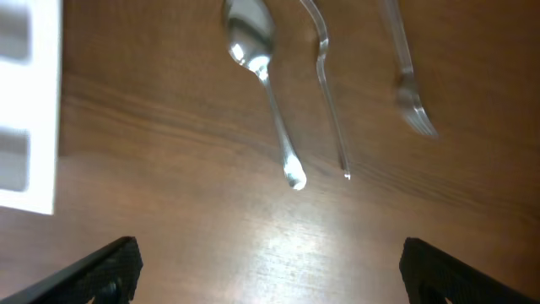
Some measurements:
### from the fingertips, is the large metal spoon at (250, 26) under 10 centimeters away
No

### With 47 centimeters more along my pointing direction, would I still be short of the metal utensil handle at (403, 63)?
No

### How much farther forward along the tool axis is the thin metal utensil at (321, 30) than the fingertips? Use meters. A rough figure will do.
0.20 meters

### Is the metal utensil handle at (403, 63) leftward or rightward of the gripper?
Right

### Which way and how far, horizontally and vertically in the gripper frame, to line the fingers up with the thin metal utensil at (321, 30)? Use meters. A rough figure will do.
Right: 0.05 meters, then up: 0.07 meters

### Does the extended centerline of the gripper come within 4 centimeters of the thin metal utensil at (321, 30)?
No

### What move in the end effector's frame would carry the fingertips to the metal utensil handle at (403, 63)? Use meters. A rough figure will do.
Right: 0.13 meters, then up: 0.04 meters, then forward: 0.20 meters

